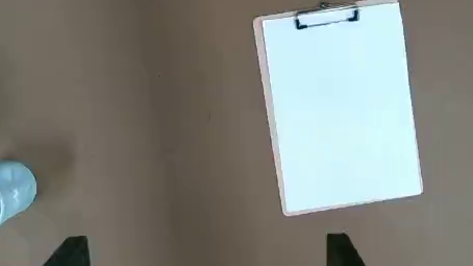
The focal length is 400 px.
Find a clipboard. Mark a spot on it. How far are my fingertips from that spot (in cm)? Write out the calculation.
Where the fingertips would meet: at (211, 237), depth ~ 15.6 cm
Clipboard: at (332, 63), depth ~ 61.7 cm
Forward = object depth - fingertip depth = 61.7 - 15.6 = 46.1 cm
Right of the fingertips ~ 16.0 cm
Down from the fingertips ~ -10.4 cm
Total distance = sqrt(forward**2 + right**2 + down**2) = sqrt(46.1**2 + 16.0**2 + (-10.4)**2) = 49.9 cm
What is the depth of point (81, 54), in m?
0.617
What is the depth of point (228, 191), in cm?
62.7
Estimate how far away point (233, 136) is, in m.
0.623
